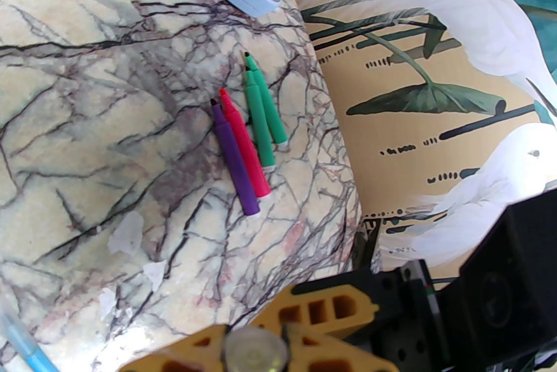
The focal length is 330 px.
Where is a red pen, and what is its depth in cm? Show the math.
Location: (248, 152)
Endpoints: (222, 88), (265, 196)
Apparent size = √((265 − 222)² + (196 − 88)²) = 116 px
Physical size ≈ 11.6 cm
Distance = focal length × physical size / apparent size = 330 × 11.6 / 116 = 33.0 cm
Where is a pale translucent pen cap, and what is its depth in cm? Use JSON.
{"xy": [255, 354], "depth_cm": 6.7}
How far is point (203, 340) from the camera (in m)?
0.08
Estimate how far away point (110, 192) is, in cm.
20.4
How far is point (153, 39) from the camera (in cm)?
25.7
